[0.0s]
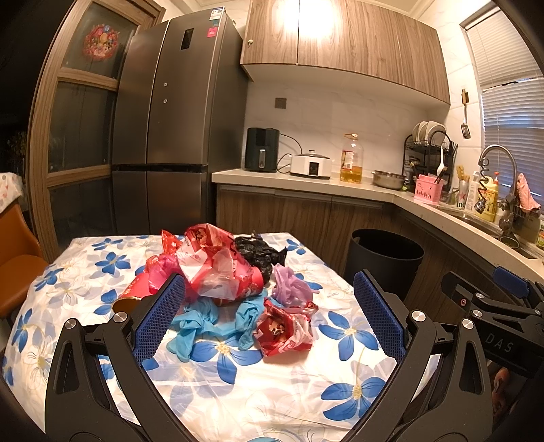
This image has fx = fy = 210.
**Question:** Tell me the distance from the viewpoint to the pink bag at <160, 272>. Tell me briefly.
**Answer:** Roughly 11.6 in from the viewpoint.

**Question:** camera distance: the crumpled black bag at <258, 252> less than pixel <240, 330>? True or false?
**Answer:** False

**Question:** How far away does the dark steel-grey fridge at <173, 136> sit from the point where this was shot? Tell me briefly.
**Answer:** Approximately 35.7 in.

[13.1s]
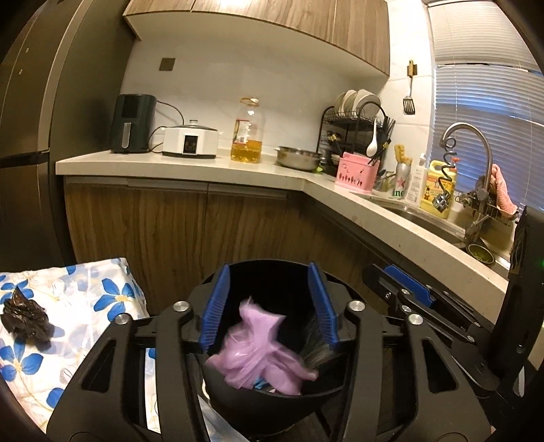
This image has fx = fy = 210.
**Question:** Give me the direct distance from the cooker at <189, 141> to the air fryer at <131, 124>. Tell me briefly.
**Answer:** approx 12.7 in

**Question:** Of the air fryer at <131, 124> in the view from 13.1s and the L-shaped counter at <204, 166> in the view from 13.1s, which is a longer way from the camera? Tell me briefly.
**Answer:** The air fryer.

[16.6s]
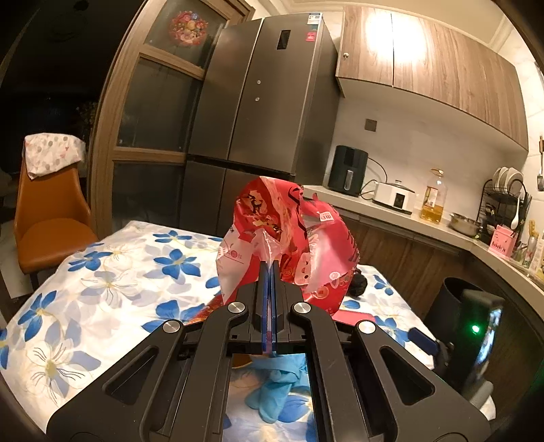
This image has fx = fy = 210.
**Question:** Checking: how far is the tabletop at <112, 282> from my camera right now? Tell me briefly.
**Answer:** Depth: 9.7 in.

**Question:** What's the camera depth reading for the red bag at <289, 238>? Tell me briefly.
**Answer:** Maybe 5.7 in.

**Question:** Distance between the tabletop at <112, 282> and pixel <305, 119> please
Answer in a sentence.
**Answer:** It's about 36.9 in.

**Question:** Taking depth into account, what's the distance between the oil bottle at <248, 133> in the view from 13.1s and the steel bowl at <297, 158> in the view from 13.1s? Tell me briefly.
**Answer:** Straight line: 11.6 in.

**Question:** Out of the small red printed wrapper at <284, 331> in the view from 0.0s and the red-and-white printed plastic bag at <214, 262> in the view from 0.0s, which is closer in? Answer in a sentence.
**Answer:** It looks like the small red printed wrapper is nearer.

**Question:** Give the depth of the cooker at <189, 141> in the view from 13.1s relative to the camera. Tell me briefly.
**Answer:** 31.3 in.

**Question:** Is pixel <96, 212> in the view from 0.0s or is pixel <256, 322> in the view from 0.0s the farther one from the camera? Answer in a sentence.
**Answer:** Pixel <96, 212> in the view from 0.0s is deeper.

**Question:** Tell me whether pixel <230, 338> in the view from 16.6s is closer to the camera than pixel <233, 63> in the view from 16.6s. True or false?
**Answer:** True

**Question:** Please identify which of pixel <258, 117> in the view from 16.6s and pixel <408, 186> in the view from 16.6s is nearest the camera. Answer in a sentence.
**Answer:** It looks like pixel <258, 117> in the view from 16.6s is nearer.

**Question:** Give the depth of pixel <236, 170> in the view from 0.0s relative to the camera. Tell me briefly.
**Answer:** 51.4 in, roughly.

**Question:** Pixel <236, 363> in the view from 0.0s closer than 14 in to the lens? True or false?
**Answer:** True

